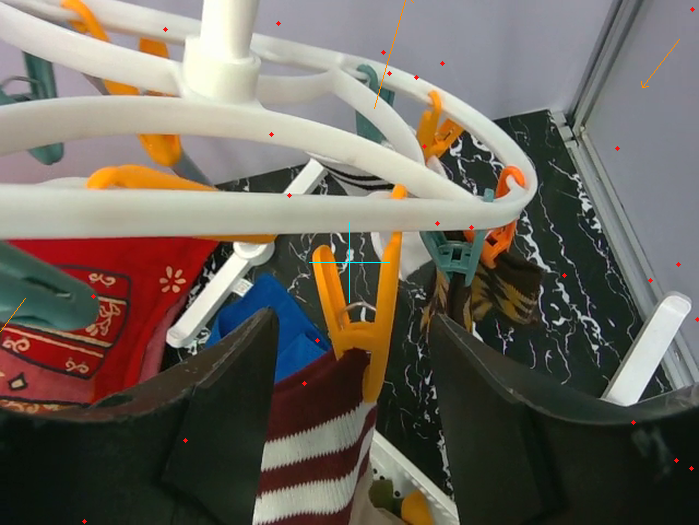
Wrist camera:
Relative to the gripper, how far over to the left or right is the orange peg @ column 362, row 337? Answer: 5 mm to the right, approximately.
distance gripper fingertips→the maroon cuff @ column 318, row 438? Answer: About 44 mm from the maroon cuff @ column 318, row 438.
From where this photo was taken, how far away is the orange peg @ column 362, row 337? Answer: Close to 160 mm.
